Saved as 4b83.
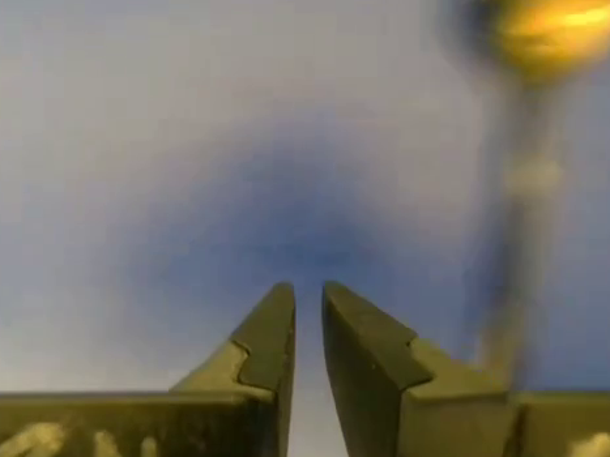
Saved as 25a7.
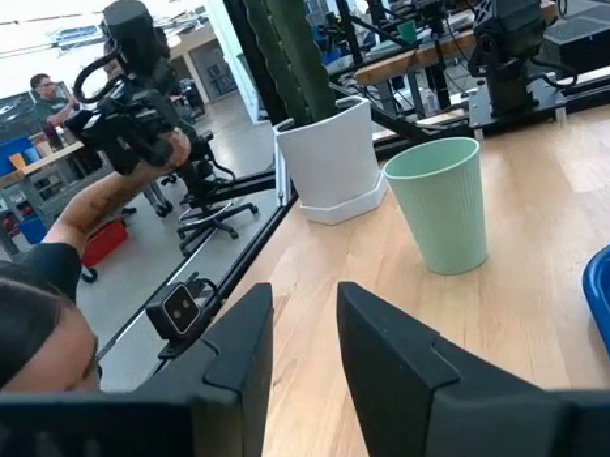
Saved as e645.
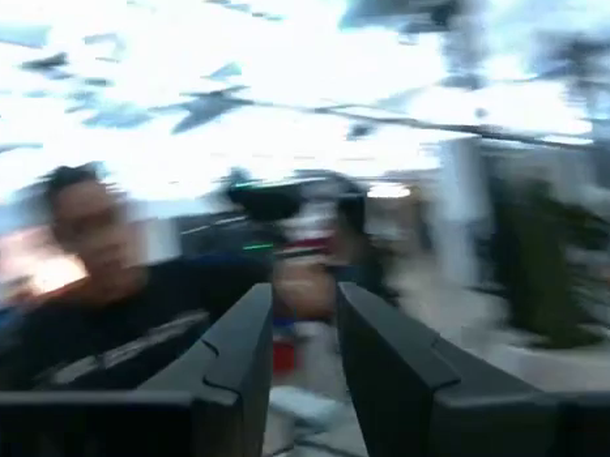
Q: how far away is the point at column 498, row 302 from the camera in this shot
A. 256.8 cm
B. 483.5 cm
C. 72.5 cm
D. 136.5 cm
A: C
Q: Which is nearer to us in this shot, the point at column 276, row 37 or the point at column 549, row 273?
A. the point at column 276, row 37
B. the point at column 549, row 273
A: B
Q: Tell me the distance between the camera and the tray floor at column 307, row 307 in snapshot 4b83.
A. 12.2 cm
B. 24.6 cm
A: A
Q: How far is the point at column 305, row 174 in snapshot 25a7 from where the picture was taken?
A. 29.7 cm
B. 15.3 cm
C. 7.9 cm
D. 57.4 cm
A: D
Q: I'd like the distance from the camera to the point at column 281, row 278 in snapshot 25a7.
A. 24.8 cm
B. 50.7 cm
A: B
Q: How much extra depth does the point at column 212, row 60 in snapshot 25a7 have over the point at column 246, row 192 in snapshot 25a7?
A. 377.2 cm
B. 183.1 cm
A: A
